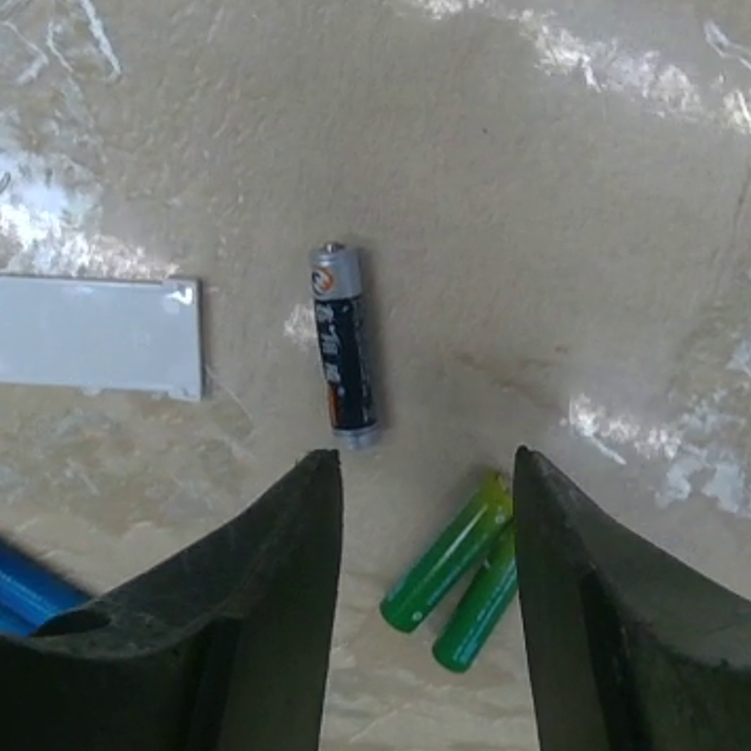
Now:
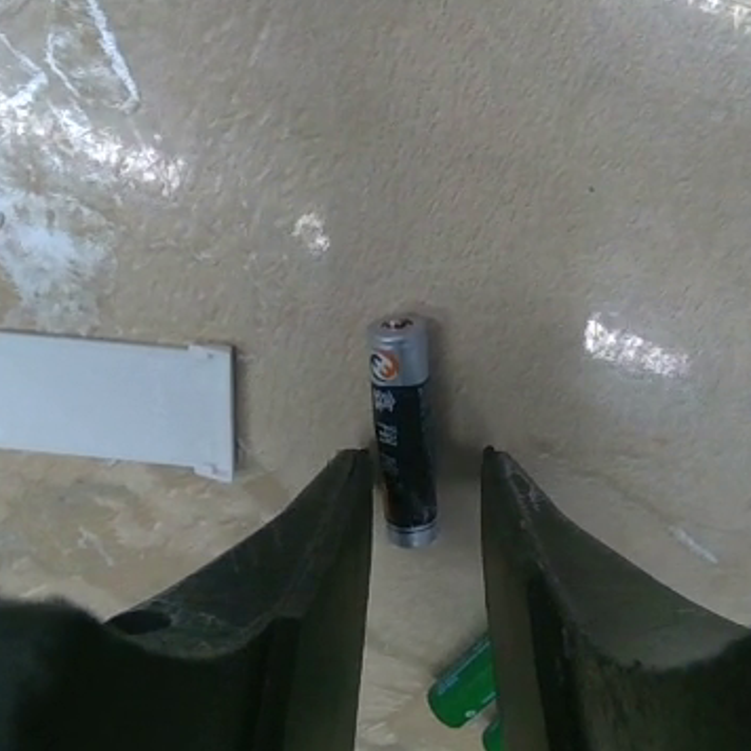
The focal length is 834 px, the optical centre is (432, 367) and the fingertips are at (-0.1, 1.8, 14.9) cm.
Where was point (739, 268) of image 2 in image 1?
[612, 192]
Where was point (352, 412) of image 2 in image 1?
[300, 333]
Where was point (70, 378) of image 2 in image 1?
[62, 315]
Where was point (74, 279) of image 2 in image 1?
[67, 227]
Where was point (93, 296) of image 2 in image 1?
[82, 241]
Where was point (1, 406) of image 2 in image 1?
[2, 343]
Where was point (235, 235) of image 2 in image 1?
[199, 182]
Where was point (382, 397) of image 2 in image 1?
[323, 310]
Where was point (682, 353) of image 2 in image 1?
[573, 268]
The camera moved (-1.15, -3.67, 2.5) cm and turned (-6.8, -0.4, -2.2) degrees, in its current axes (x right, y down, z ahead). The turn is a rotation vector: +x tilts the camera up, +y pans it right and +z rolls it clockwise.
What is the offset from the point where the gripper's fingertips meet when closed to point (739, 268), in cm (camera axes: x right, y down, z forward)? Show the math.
Match in image 1: (612, 192)
Lens distortion: small
Without the rotation = (612, 192) rotated by (6.8, 0.4, 2.2) degrees = (633, 93)
Parallax in y = 93 - 268 = -175 px
Pixels from centre = 93 - 367 = -274 px
Depth = (focal length * move down - pixels from centre * move ahead) / parallax = (834 * (-3.67) - (-274) * 2.5) / (-175) = (-3060.78 - (-685)) / (-175) = -2375.78 / (-175) = 13.6 cm
Right of the camera = (x - centre x) * depth / focal length = (739 - 432) * 13.6 / 834 = 5.0 cm
Down from the camera = (y - centre y) * depth / focal length = (268 - 367) * 13.6 / 834 = -1.6 cm
From the fingertips = (right, down, depth) - fingertips = (5.0, -1.6, 13.6) - (-0.1, 1.8, 14.9) = (5.1, -3.4, -1.3) cm
Between the fingers? no
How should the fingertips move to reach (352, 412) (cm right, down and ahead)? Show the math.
Match in image 1: (300, 333)
Lens distortion: small
Without the rotation = (300, 333) rotated by (6.8, 0.4, 2.2) degrees = (308, 228)
Parallax in y = 228 - 412 = -184 px
Pixels from centre = 228 - 367 = -139 px
Depth = (focal length * move down - pixels from centre * move ahead) / parallax = (834 * (-3.67) - (-139) * 2.5) / (-184) = (-3060.78 - (-347.5)) / (-184) = -2713.28 / (-184) = 14.7 cm
Right of the camera = (x - centre x) * depth / focal length = (352 - 432) * 14.7 / 834 = -1.4 cm
Down from the camera = (y - centre y) * depth / focal length = (412 - 367) * 14.7 / 834 = 0.8 cm
From the fingertips = (right, down, depth) - fingertips = (-1.4, 0.8, 14.7) - (-0.1, 1.8, 14.9) = (-1.3, -1.0, -0.2) cm
Between the fingers? maybe
